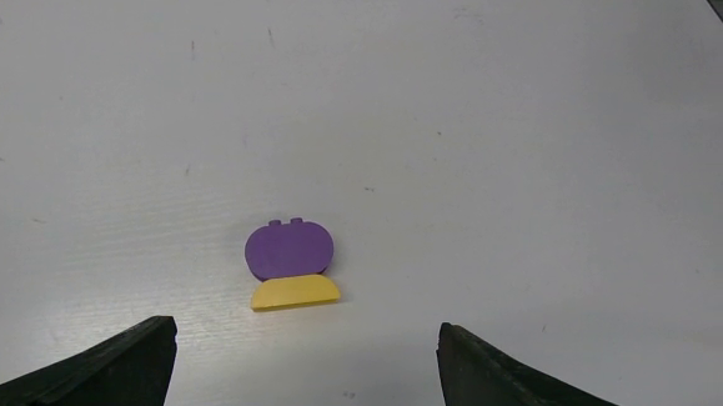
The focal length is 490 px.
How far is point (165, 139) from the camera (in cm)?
38.4
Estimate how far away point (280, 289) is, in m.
0.346
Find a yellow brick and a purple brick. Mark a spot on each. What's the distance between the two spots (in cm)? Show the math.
Yellow brick: pixel (295, 292), depth ≈ 34.6 cm
Purple brick: pixel (289, 249), depth ≈ 34.9 cm
Difference in the image plane ≈ 3.1 cm
Depth difference = 34.9 − 34.6 = 0.3 cm
Distance = √(difference in the image plane² + depth difference²) = √(3.1² + 0.3²) = 3.1 cm
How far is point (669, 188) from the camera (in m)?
0.417
